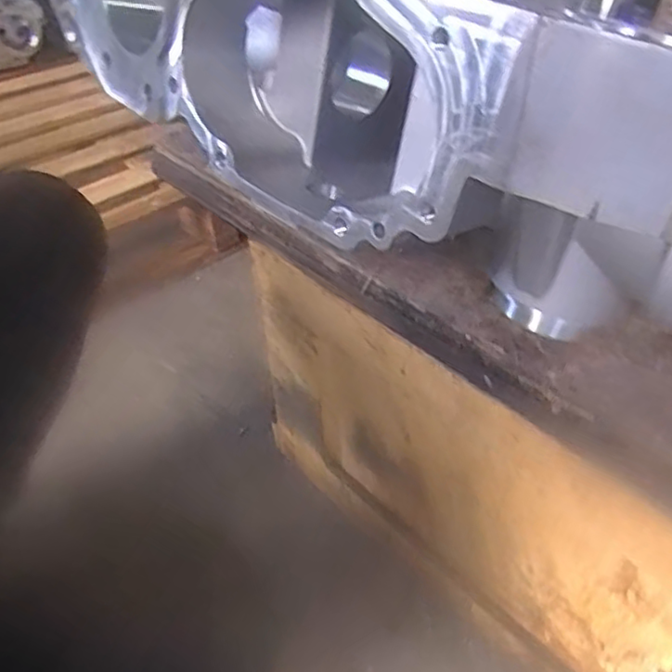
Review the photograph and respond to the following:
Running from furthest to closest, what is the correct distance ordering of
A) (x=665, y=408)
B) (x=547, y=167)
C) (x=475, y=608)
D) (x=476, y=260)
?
(x=475, y=608), (x=476, y=260), (x=665, y=408), (x=547, y=167)

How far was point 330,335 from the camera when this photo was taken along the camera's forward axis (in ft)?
2.062

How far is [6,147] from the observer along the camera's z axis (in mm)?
1307

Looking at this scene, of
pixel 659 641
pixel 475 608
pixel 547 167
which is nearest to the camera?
pixel 547 167

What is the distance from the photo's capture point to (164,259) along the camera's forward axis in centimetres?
123.4

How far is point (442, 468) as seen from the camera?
61.9 cm

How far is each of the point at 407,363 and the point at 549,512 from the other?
17.5cm

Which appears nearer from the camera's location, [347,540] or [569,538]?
[569,538]

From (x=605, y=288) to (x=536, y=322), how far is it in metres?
0.041

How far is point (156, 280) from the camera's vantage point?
4.008ft

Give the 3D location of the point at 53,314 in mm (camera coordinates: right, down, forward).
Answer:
(-269, -21, 638)

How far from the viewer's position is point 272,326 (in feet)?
2.352

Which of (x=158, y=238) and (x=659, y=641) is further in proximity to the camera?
(x=158, y=238)

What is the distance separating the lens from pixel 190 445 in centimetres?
94.4

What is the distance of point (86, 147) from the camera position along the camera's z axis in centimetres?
125.1

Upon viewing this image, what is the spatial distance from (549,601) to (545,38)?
53.4 centimetres

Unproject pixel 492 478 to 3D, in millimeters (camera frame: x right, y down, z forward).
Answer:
(141, 128, 562)

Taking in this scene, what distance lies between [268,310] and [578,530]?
15.07 inches

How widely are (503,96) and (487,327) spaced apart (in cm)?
14.8

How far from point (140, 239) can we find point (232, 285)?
223 mm

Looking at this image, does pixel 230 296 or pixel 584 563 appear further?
pixel 230 296

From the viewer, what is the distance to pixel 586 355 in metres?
0.346

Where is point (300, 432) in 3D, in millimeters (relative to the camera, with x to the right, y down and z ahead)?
(-45, 125, 834)
